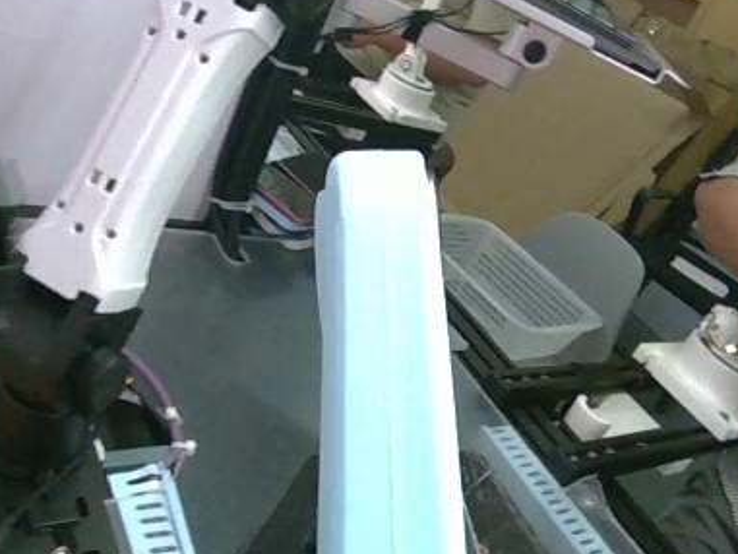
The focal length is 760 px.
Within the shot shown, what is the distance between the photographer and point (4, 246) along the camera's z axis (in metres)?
0.20

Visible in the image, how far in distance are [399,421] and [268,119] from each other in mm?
735

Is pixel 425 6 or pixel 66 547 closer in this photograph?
pixel 66 547

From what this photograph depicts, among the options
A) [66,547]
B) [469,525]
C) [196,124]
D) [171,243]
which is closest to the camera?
[469,525]

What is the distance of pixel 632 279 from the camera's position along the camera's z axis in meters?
1.36

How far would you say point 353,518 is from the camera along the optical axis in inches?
2.50

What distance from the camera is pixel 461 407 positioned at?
78.0cm

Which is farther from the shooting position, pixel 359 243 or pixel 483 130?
pixel 483 130

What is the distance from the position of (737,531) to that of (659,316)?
192.8 cm

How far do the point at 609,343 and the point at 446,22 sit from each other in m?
0.80

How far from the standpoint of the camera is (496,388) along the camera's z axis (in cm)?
81.1

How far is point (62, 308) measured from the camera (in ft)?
1.40

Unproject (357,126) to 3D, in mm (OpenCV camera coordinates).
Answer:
(-21, -279, 1391)

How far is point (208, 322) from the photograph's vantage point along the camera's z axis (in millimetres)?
722

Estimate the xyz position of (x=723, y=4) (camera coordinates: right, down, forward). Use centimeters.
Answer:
(155.0, -118.8, 319.4)

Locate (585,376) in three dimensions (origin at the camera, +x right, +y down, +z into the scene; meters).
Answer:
(0.255, 0.116, 0.896)

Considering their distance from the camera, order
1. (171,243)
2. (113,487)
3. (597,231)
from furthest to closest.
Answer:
(597,231), (171,243), (113,487)

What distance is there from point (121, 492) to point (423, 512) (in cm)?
50.9

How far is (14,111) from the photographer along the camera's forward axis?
0.69 m

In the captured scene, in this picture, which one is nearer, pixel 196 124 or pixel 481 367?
pixel 196 124

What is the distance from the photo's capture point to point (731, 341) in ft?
3.04

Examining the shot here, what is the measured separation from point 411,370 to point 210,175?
0.78m

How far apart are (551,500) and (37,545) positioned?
1.467 ft
